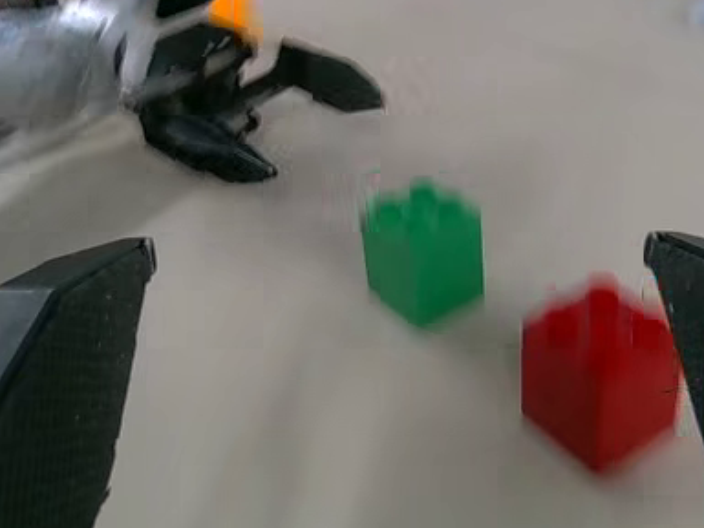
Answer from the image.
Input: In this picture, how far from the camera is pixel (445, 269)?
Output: Approximately 0.252 metres.
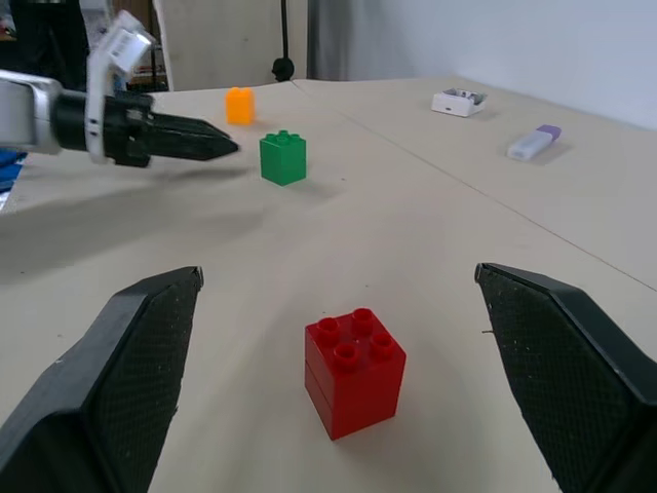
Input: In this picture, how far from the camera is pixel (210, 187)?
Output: Approximately 0.375 metres.
